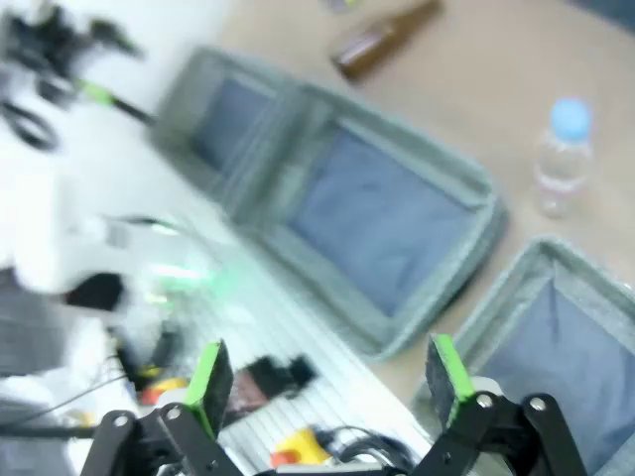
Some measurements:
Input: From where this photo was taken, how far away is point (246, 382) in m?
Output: 0.578 meters
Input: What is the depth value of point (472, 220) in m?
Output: 0.397 meters
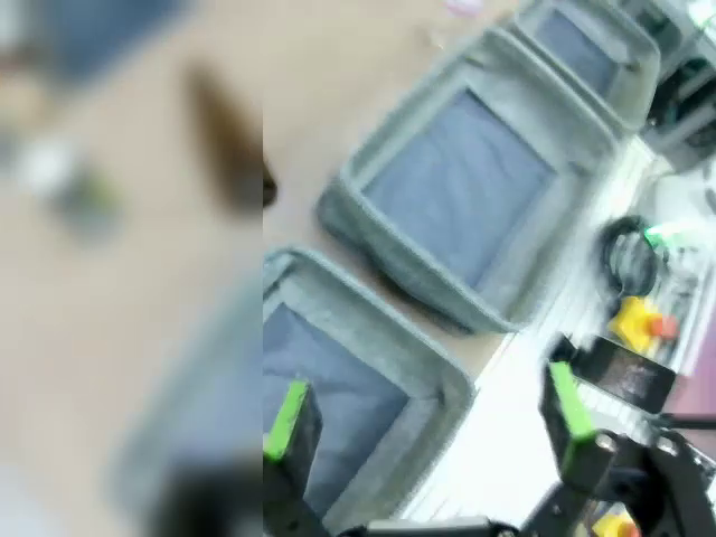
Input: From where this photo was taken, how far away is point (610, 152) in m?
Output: 0.420 meters
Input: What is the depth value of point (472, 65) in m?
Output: 0.441 meters
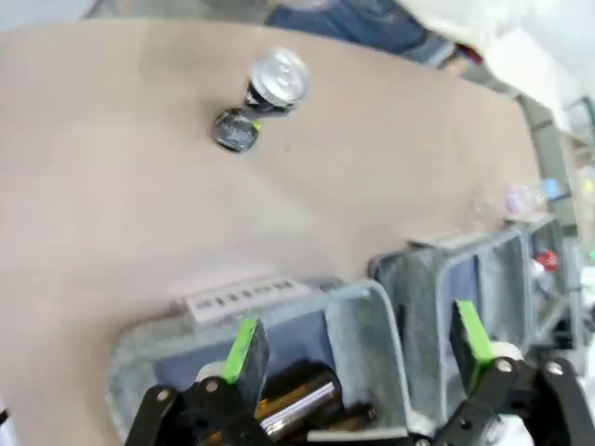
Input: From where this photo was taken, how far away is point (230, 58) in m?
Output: 0.398 meters
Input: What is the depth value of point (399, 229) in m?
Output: 0.488 meters
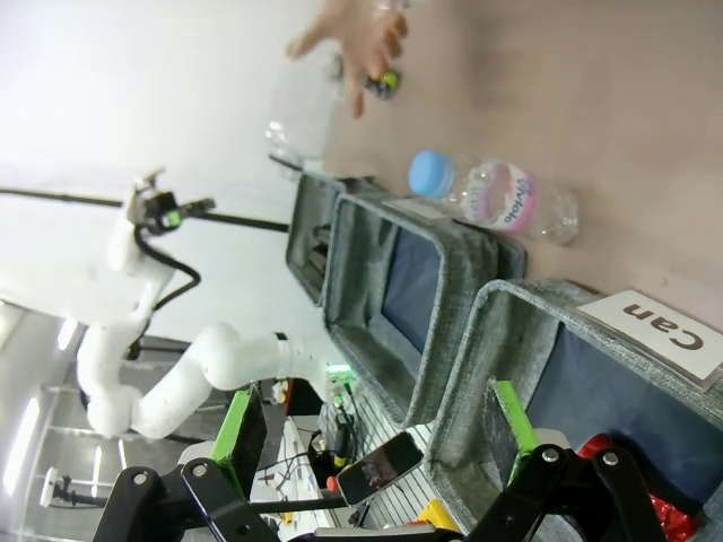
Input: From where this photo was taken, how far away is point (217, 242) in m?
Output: 1.528 meters
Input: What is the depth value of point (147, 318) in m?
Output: 0.934 meters
